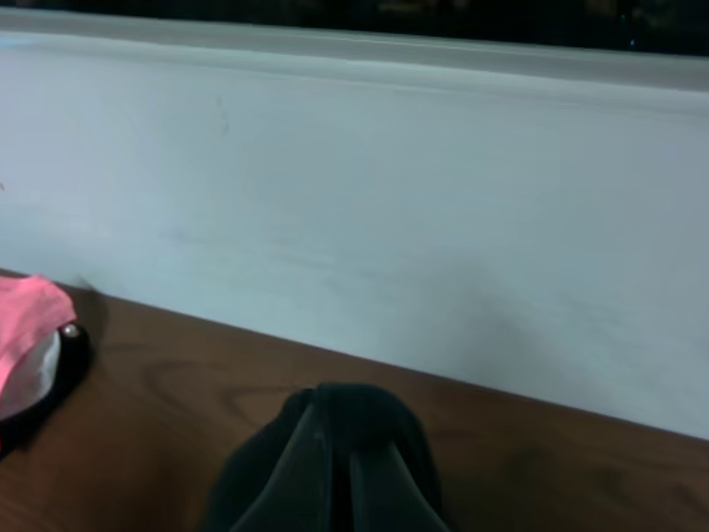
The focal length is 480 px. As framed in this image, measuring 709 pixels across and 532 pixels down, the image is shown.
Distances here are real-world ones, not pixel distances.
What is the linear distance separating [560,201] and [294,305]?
0.33 meters

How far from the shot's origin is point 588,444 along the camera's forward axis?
534 millimetres

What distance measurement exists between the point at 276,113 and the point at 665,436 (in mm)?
545

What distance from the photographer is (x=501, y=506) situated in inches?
18.95

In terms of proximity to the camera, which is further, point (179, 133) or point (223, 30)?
point (179, 133)

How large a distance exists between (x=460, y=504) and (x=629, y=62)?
425 millimetres

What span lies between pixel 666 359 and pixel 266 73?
1.577 ft

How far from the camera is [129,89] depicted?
18.77 inches

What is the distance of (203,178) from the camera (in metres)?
0.52

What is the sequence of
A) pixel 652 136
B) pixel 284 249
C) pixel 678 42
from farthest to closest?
pixel 284 249, pixel 678 42, pixel 652 136

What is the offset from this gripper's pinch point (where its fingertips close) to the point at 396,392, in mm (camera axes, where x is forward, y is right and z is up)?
(488, 53, -119)

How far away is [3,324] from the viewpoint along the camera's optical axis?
52.5cm

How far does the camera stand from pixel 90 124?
1.699 feet

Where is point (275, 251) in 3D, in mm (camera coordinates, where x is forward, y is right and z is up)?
(554, -92, 16)

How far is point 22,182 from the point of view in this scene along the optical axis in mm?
609

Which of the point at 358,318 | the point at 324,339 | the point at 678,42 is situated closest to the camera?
the point at 678,42

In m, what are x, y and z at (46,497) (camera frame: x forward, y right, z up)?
(0.479, -0.315, -0.236)

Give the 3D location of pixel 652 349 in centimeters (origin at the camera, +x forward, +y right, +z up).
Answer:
(48.7, 29.9, -8.4)

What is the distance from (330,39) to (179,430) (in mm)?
443

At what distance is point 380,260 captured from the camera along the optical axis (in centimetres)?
51.8

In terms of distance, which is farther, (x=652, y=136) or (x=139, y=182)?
(x=139, y=182)

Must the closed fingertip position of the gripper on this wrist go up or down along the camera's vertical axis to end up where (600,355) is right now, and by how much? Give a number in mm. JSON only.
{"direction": "down", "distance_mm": 60}

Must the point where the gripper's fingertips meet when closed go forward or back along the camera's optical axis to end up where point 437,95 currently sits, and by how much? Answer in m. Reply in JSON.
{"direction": "forward", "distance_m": 0.300}

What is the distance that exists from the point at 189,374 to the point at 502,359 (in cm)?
38.2

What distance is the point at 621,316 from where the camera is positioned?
474 mm

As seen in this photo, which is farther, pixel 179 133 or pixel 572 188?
pixel 179 133

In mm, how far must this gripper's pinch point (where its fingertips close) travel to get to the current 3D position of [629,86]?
369
